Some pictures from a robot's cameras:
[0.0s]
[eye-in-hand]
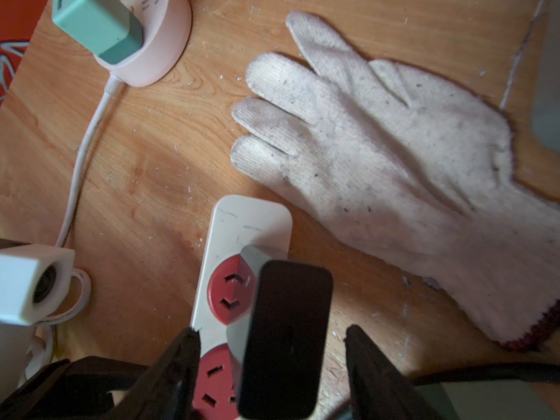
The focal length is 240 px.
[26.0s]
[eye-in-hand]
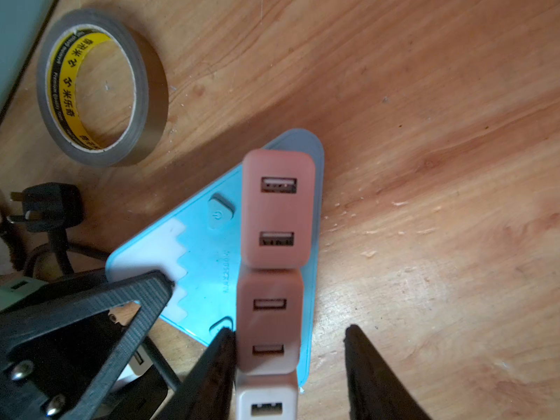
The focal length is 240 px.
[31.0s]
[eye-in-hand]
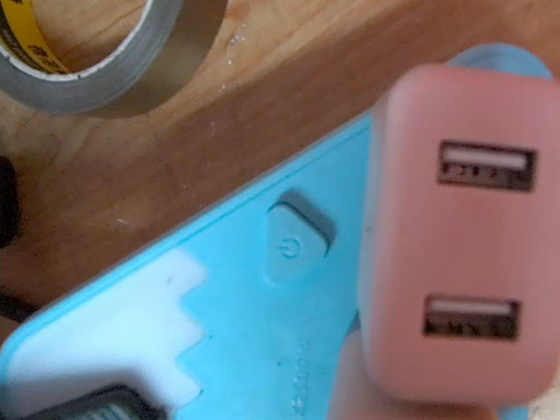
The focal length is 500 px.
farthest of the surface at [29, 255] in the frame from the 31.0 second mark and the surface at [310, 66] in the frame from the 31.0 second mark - The surface at [29, 255] in the frame from the 31.0 second mark
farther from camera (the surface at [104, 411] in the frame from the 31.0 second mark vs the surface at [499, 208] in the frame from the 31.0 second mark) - The surface at [104, 411] in the frame from the 31.0 second mark
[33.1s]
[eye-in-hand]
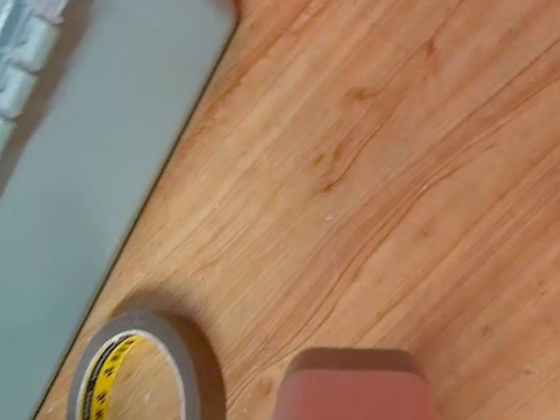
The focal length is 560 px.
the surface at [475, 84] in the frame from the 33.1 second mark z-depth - 236 mm
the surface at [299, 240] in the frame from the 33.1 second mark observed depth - 277 mm
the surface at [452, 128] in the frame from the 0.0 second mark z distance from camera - 122 mm
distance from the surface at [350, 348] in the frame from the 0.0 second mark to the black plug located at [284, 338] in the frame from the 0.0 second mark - 40 mm
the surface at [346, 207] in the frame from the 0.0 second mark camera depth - 141 mm
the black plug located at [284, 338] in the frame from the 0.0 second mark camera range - 74 mm
